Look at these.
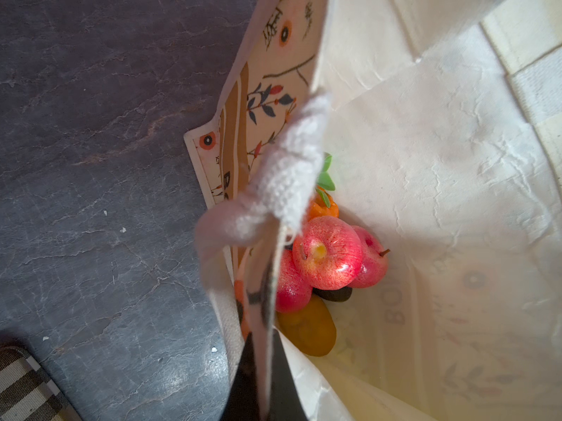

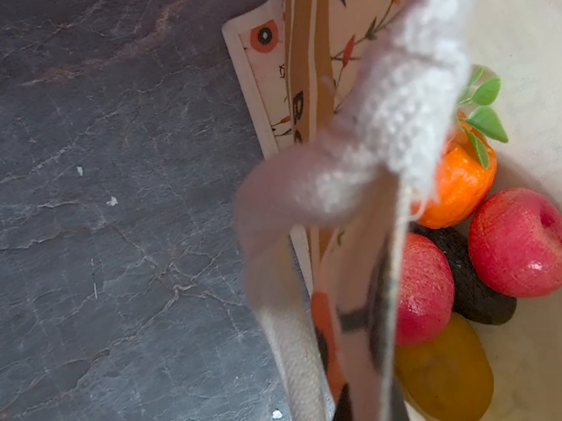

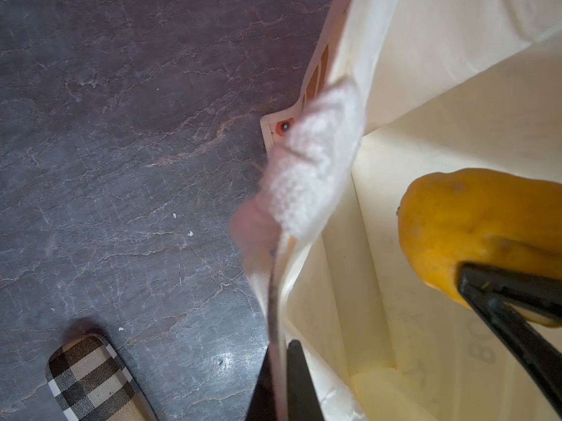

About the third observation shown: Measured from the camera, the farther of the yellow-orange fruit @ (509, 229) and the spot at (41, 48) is the spot at (41, 48).
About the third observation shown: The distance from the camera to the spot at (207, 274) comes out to 318 mm.
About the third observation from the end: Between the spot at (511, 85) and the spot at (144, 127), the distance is 364 mm.
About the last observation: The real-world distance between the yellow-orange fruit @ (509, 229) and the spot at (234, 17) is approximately 367 mm.
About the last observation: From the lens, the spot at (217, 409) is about 313 mm away.
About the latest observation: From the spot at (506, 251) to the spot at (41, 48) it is 486 mm.
